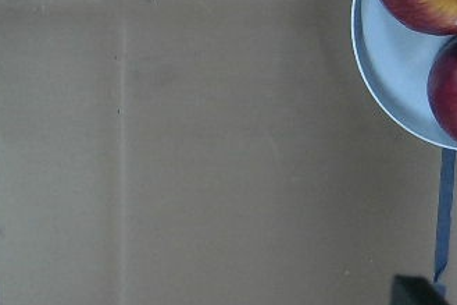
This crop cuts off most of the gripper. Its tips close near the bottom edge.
I'd like the distance from the camera to the plate near [393, 55].
[A] 439 mm
[B] 701 mm
Answer: A
How far left/right must the TCP travel to sit in line with the plate near [393, 55]?
[A] 157 mm right
[B] 157 mm left
Answer: A
What up/down adjustment of the end effector, in its own frame, centers it on the plate near [393, 55]?
[A] 34 mm up
[B] 34 mm down
Answer: A
